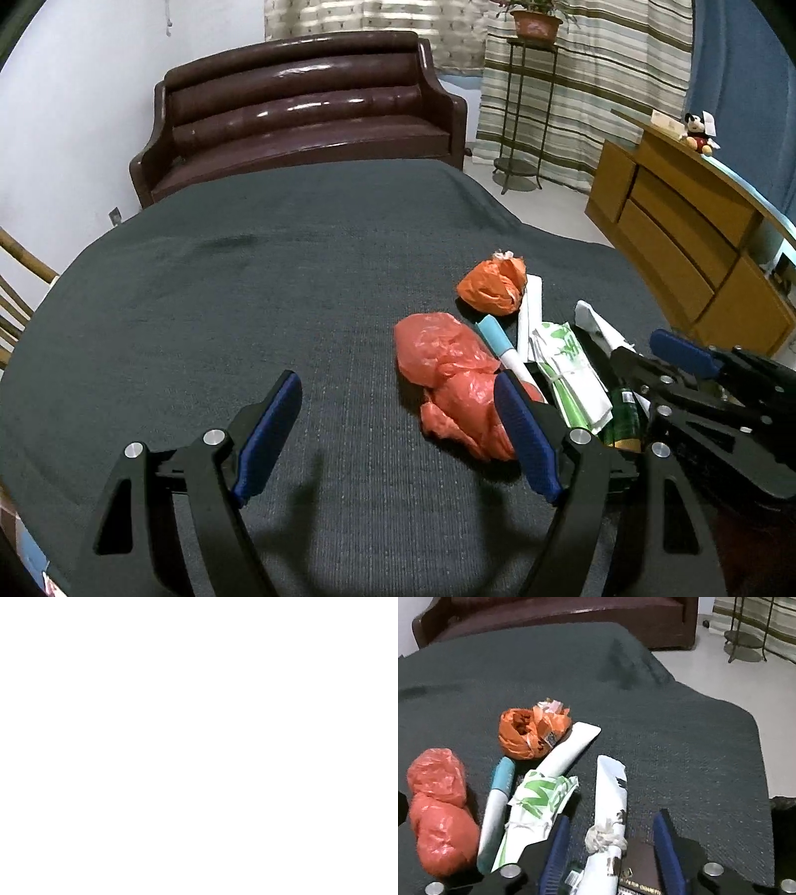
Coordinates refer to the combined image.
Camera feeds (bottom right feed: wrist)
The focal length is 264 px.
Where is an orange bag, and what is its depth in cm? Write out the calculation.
Location: (530, 733)
Endpoints: (529, 708), (541, 757)
Size in pixels = √((541 − 529)² + (757 − 708)²) = 50 px
Real size ≈ 3.8 cm
Depth = focal length × real size / size in pixels = 264 × 3.8 / 50 = 20.1 cm
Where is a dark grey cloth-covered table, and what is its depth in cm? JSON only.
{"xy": [693, 742], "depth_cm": 20.1}
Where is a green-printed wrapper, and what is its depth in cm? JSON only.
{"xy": [539, 806], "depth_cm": 14.2}
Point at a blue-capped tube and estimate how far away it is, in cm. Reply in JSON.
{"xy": [498, 806], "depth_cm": 15.2}
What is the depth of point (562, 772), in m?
0.183
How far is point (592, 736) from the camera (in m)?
0.207
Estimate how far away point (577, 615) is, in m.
1.399
